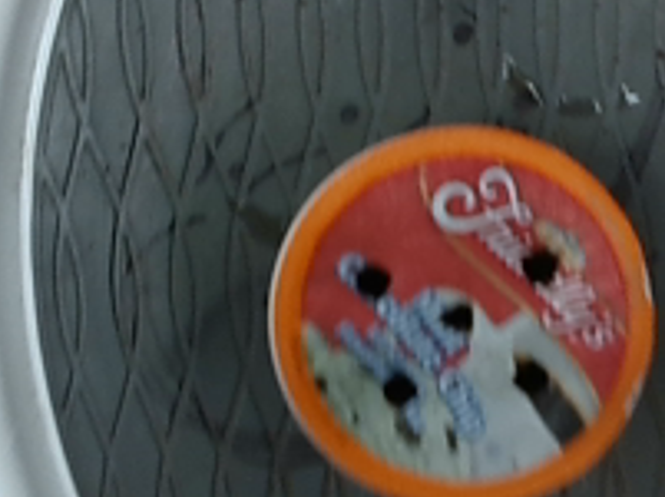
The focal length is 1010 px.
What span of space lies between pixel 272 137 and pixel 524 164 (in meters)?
0.058

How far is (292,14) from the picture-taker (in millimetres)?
171

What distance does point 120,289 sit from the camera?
18.1 cm

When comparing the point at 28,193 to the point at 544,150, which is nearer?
the point at 544,150

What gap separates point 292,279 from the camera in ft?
0.439

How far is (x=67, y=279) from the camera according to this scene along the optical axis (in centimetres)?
18.1

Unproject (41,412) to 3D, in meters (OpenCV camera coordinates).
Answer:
(-0.051, 0.029, 0.184)

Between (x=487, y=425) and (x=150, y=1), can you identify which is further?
(x=150, y=1)

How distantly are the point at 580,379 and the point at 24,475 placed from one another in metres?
0.101

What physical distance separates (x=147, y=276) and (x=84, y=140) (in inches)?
1.01

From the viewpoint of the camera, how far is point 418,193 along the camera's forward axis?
0.131m

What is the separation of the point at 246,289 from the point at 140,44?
0.149 feet

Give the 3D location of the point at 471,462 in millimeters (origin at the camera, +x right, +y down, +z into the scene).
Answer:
(19, 29, 136)

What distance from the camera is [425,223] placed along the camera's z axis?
132mm

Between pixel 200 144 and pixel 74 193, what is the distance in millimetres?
24

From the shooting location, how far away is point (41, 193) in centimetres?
17.9

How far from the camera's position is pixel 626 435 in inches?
6.98

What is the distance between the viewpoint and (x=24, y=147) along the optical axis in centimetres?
17.7

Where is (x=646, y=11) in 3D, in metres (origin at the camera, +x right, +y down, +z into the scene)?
(0.052, -0.039, 0.166)

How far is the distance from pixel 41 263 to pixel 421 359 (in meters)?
0.078

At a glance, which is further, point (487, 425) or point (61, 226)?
point (61, 226)
